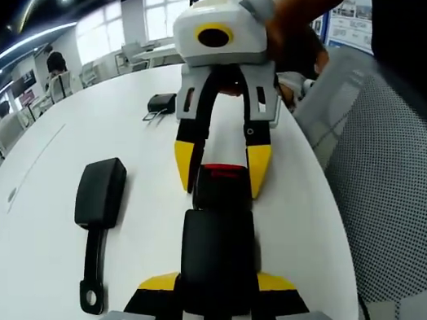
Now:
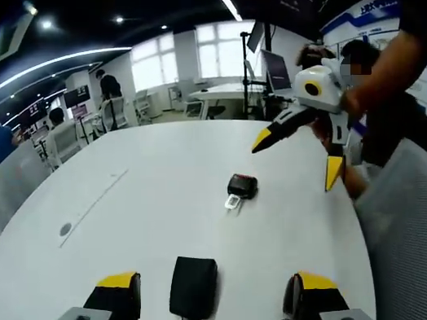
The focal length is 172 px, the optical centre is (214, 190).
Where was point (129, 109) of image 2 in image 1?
[76, 83]
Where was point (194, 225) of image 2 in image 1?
[113, 144]
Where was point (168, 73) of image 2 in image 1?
[114, 41]
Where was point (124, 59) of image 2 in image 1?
[69, 35]
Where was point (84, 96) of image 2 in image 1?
[30, 81]
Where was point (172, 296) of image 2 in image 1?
[78, 204]
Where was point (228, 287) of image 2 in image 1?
[139, 190]
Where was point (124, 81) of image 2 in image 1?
[69, 56]
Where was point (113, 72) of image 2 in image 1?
[59, 48]
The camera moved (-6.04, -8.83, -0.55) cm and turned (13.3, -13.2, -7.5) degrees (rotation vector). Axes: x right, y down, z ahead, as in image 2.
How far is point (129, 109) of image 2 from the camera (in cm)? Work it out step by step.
In image 1: (76, 83)
Lens distortion: too large to triangulate
Estimated depth ≈ 310.5 cm
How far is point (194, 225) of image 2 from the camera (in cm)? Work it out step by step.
In image 1: (113, 144)
Lens distortion: too large to triangulate
Estimated depth ≈ 27.8 cm
